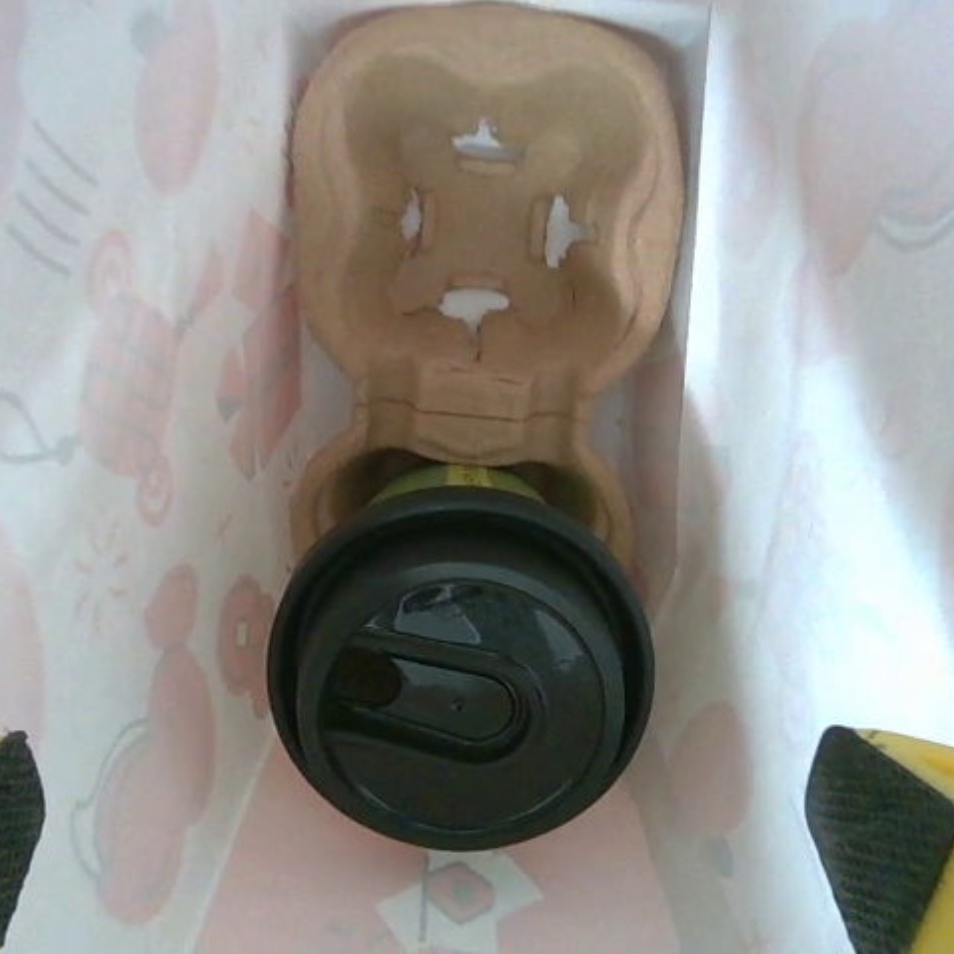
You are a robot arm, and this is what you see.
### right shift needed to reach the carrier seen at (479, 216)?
Yes

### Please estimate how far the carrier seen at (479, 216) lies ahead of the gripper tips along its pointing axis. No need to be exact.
Estimated 20 centimetres.

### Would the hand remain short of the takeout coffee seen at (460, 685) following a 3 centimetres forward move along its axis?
Yes

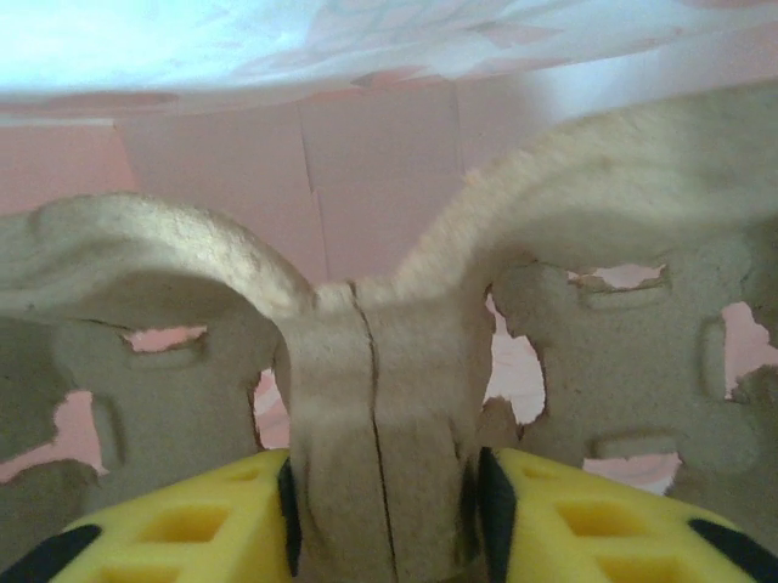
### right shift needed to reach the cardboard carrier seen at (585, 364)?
Yes

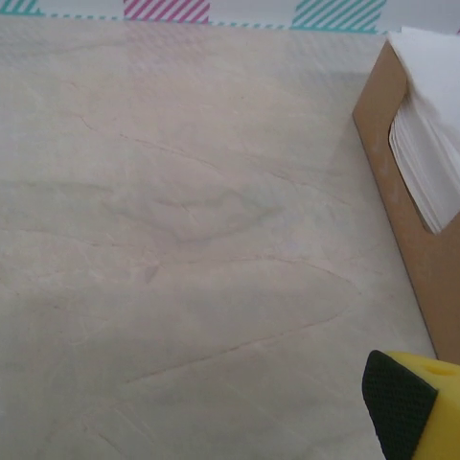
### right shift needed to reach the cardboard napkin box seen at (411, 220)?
Yes

